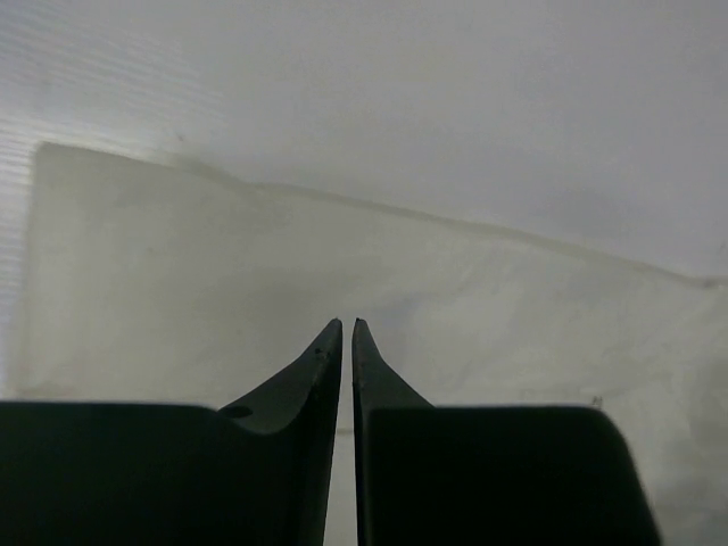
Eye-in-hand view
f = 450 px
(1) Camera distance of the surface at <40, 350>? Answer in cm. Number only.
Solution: 22.2
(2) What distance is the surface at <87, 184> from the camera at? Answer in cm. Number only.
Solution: 21.7
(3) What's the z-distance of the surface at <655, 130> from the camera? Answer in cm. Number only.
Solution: 35.2
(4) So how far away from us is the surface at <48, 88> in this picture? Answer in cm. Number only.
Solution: 20.5
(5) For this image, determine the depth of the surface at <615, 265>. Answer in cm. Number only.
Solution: 36.3
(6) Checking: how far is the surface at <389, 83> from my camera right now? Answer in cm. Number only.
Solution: 26.5
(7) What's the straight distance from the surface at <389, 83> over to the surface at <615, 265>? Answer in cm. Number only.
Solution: 23.9
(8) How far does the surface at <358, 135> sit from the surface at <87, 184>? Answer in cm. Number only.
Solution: 14.6
